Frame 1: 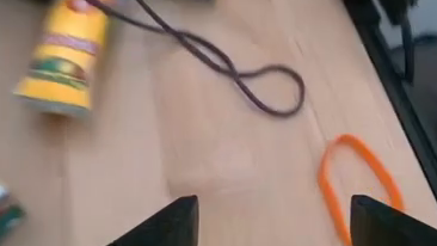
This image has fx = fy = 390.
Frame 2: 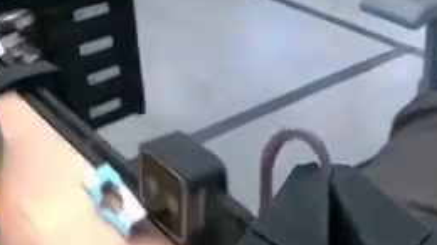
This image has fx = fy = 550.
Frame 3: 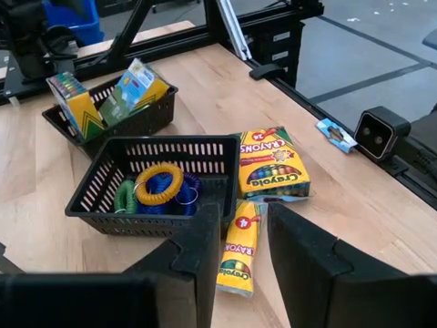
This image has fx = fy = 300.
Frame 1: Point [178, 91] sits 22.7 cm from the camera.
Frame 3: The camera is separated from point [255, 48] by 68.4 cm.
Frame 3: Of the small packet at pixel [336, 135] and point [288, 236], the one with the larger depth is the small packet at pixel [336, 135].
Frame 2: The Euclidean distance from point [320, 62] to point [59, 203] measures 207.0 cm.
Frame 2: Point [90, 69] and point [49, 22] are 8.1 cm apart.
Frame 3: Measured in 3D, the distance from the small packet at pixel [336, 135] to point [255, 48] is 38.4 cm.
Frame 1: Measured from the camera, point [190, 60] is 24.0 cm away.
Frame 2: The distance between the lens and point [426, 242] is 7.0 cm.
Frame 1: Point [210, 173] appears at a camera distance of 20.2 cm.
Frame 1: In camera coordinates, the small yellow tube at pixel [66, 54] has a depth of 19.3 cm.
